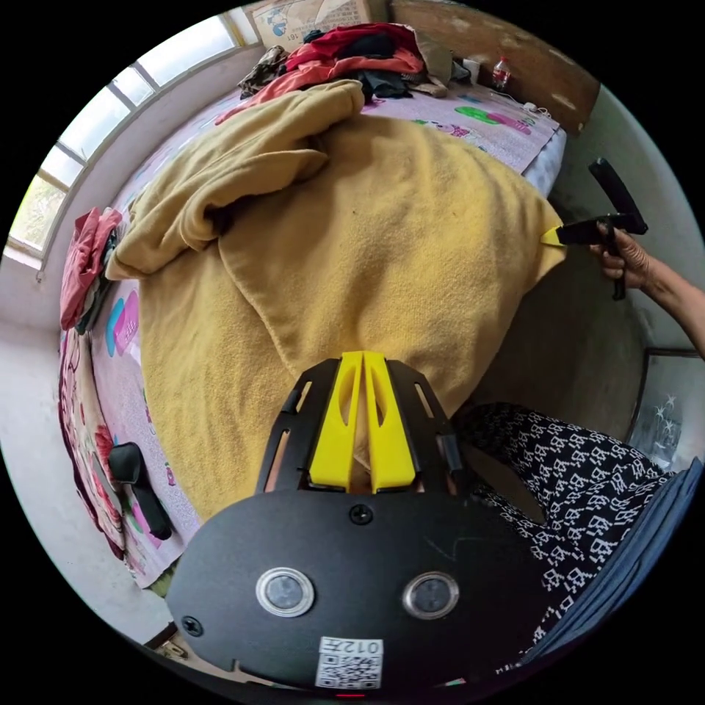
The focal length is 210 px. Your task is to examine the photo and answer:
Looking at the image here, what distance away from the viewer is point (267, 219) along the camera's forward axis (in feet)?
0.688

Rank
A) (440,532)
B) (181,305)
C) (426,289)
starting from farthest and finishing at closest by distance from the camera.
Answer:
(181,305)
(426,289)
(440,532)

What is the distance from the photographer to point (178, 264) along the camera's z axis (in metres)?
0.243

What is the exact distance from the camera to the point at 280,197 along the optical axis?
214mm

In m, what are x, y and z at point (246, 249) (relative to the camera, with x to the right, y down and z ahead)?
(-0.126, -0.126, 0.203)

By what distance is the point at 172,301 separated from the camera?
242 mm

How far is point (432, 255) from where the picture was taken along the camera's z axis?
16.8 centimetres

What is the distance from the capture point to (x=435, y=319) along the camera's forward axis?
16.3cm

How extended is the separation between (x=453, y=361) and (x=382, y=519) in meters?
0.149

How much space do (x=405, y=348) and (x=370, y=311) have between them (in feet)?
0.149

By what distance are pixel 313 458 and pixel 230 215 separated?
0.315 metres

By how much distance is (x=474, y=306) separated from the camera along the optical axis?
153 mm

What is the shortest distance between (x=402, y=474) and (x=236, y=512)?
0.055 meters

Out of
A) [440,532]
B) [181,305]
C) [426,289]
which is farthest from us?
[181,305]

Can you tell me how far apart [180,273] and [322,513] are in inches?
14.75

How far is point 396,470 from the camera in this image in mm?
64

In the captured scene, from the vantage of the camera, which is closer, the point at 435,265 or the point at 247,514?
the point at 247,514

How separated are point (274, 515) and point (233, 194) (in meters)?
0.277

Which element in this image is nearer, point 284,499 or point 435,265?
point 284,499

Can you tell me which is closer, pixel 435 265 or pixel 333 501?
pixel 333 501

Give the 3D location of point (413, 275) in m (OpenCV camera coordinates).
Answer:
(0.052, -0.071, 0.168)

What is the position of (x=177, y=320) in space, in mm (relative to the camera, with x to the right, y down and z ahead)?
(-262, -55, 236)

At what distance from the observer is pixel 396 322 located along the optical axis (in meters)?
0.174
